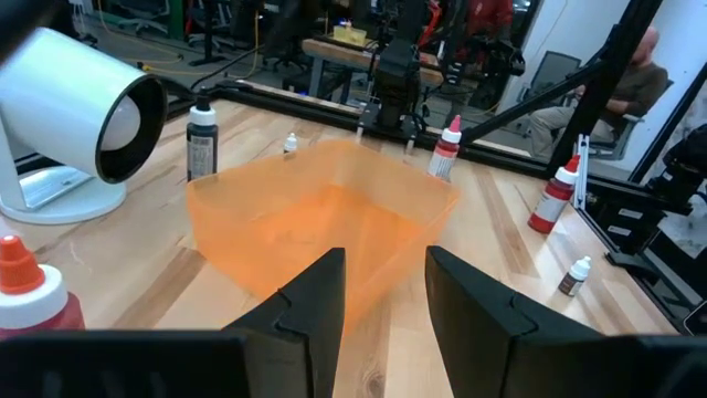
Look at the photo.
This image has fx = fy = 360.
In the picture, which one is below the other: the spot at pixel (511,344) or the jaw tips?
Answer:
The spot at pixel (511,344).
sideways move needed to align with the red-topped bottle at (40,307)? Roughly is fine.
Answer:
15 cm to the left.
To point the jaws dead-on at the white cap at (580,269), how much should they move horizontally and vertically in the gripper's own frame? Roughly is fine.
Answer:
24 cm to the right; 15 cm down.
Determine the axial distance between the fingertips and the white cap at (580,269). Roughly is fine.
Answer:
25 cm.
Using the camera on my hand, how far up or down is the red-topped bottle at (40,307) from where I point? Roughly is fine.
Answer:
4 cm down.
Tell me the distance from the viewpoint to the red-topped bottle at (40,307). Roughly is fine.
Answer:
15 cm.
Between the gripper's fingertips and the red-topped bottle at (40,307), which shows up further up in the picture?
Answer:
The gripper's fingertips.
